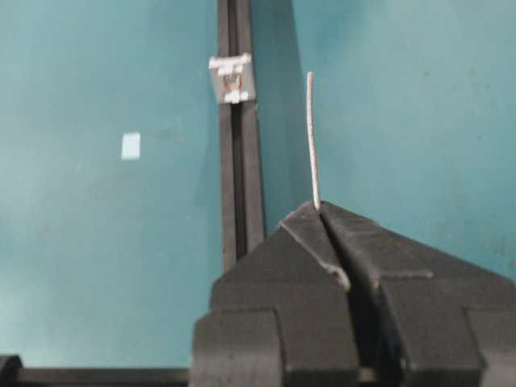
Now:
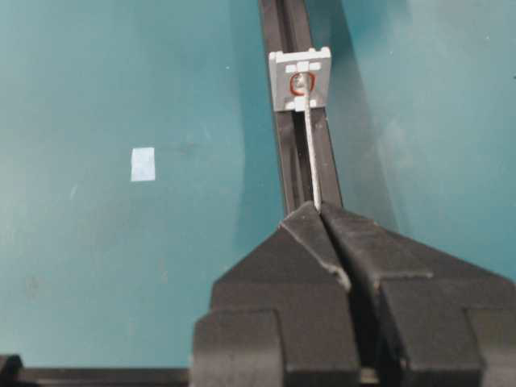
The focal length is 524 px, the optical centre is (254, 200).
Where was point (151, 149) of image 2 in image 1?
[137, 134]
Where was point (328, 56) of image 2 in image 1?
[247, 61]
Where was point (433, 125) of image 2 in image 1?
[356, 114]
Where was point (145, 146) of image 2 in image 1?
[132, 132]
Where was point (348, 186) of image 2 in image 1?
[283, 161]
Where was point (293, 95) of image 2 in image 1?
[228, 91]
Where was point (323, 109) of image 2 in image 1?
[253, 100]
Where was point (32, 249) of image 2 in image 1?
[47, 209]
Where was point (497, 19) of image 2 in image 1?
[421, 28]
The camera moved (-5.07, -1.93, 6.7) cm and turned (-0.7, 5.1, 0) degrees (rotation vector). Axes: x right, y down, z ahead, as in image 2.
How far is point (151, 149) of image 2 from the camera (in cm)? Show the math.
Same point in image 1: (137, 134)
Lens distortion: small
With the camera's turn undone = (137, 134) rotated by (0.7, -5.1, 0) degrees = (87, 126)
Disparity in x = 87 - 151 = -64 px
Pixels from centre = 87 - 254 = -167 px
Depth = (focal length * move right - pixels from centre * move ahead) / disparity = (524 * (-5.07) - (-167) * 6.7) / (-64) = (-2656.68 - (-1118.9)) / (-64) = -1537.78 / (-64) = 24.0 cm
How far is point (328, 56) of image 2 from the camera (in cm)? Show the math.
Same point in image 1: (247, 61)
Lens distortion: small
With the camera's turn undone = (247, 61) rotated by (0.7, -5.1, 0) degrees = (200, 53)
Disparity in x = 200 - 328 = -128 px
Pixels from centre = 200 - 254 = -54 px
Depth = (focal length * move right - pixels from centre * move ahead) / disparity = (524 * (-5.07) - (-54) * 6.7) / (-128) = (-2656.68 - (-361.8)) / (-128) = -2294.88 / (-128) = 17.9 cm
